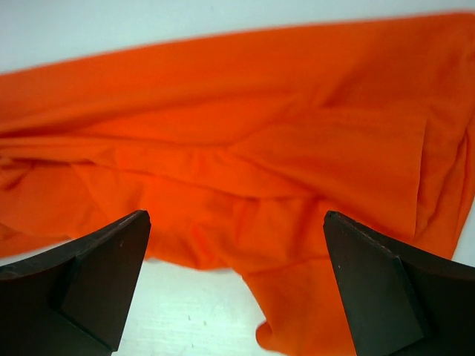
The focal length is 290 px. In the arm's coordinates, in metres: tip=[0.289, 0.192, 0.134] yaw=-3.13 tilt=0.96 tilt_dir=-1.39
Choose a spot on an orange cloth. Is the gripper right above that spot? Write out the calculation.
Orange cloth: at (260, 148)
Where the gripper would land: (268, 211)
Offset right in the image ≈ -0.006 m
Offset up in the image ≈ 0.056 m
Image right, in the arm's axes = (cos(yaw), sin(yaw)) = (cos(-3.13), sin(-3.13)) = (-1.000, -0.012)
Image up, in the arm's axes = (-sin(yaw), cos(yaw)) = (0.012, -1.000)
Move = offset right × image right + offset up × image up = -0.006 × (-1.000, -0.012) + 0.056 × (0.012, -1.000) = (0.007, -0.056) m
Goal = tip + move = (0.289, 0.192) + (0.007, -0.056) = (0.296, 0.136) m
Distance to move = √(0.007² + (-0.056)²) = 0.056 m
Lined up (within 0.02 m)? 0.056 ≥ 0.02, so no
